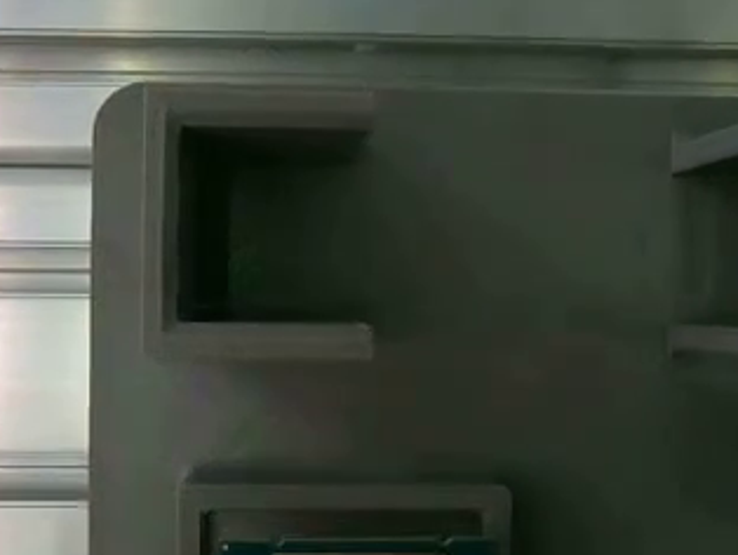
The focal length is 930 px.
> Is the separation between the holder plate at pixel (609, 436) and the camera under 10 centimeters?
No
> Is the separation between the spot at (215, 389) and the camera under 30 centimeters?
Yes
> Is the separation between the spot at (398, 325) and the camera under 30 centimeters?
Yes
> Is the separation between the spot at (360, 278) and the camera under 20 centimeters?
Yes
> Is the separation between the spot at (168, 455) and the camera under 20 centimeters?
Yes
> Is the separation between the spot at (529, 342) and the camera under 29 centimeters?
Yes
